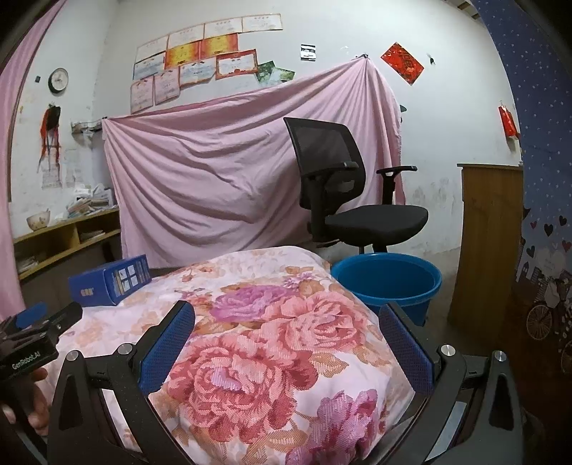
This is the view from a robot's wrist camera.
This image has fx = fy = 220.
How far is the surface at (279, 178) from where the picture was taken? Answer in a sentence. The distance between the lens and the surface at (279, 178) is 124.2 cm.
What distance is the surface at (186, 148) from the camera at? Answer in a sentence. The surface at (186, 148) is at a depth of 114.5 cm.
Guess how far the surface at (422, 217) is from the lens. Answer in a sentence. The surface at (422, 217) sits 79.2 cm from the camera.
Which has more distance from the camera: the surface at (111, 128) or the surface at (447, 317)? Answer in a sentence. When the surface at (447, 317) and the surface at (111, 128) are compared by camera distance, the farther is the surface at (111, 128).
In three-dimensional space, how far apart are the surface at (422, 217) and the surface at (279, 178)? Answer in a sentence. The straight-line distance between the surface at (422, 217) and the surface at (279, 178) is 80.4 cm.
I want to know how far the surface at (111, 128) is from the surface at (447, 317). Answer in a sentence. The estimated distance from the surface at (447, 317) to the surface at (111, 128) is 230.1 cm.
The surface at (264, 160) is how far from the surface at (186, 148)? Answer in a sentence. The real-world distance between the surface at (186, 148) and the surface at (264, 160) is approximately 48.6 cm.
I want to know how far the surface at (197, 165) is from the camera. Answer in a sentence. The surface at (197, 165) has a depth from the camera of 118.5 cm.
